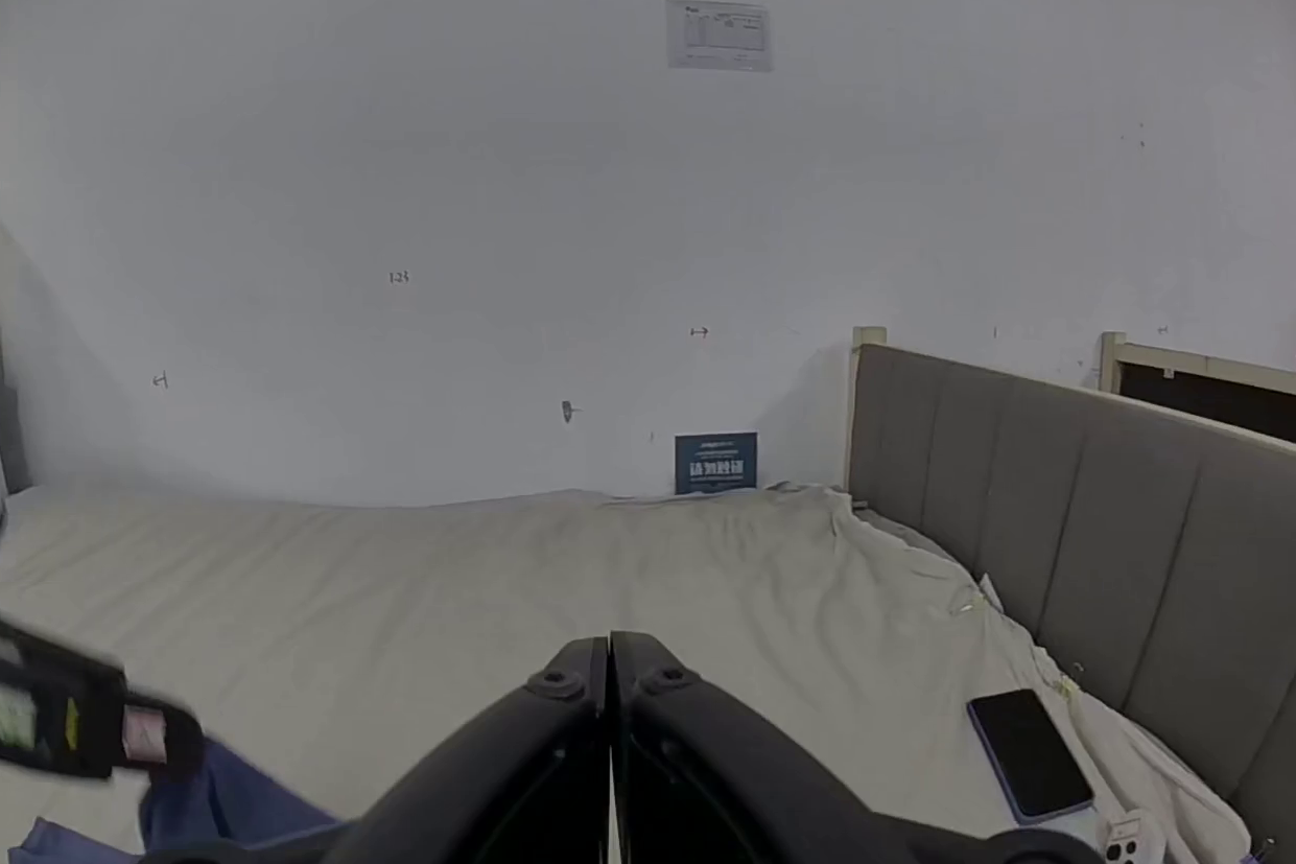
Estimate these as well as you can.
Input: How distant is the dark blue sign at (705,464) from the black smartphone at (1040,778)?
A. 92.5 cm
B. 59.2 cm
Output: A
